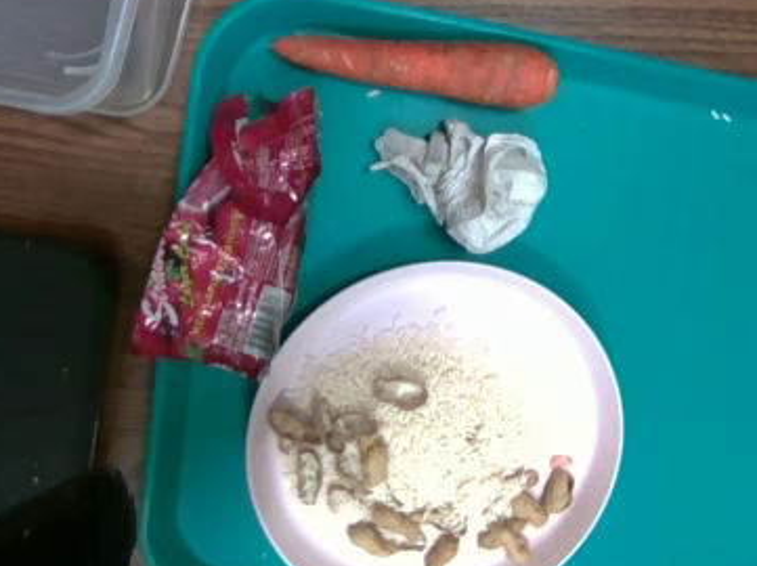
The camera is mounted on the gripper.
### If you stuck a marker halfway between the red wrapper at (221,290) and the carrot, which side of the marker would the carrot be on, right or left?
right

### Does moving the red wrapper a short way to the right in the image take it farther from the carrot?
no

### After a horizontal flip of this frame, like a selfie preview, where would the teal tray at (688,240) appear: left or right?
left

